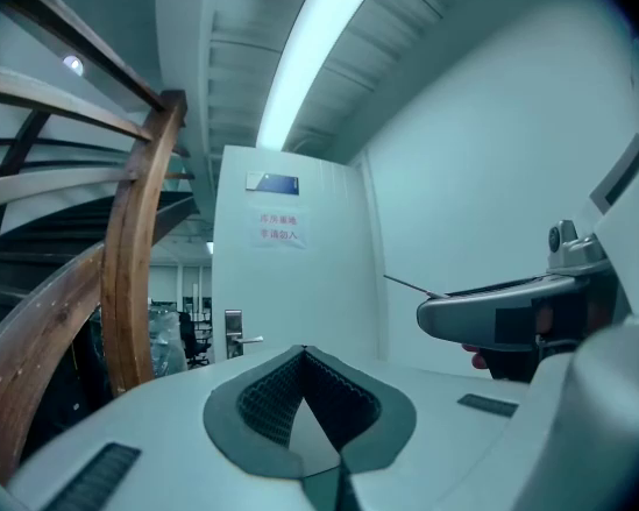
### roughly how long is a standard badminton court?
about 13.4 m

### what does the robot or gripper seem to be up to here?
It seems to be approaching a white door, maybe to open or close it.

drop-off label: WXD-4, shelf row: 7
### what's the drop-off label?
WXD-4

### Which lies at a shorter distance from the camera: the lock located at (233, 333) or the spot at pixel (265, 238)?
lock located at (233, 333)

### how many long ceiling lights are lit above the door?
There is one long ceiling light.

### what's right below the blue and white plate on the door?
a paper sign with red writing

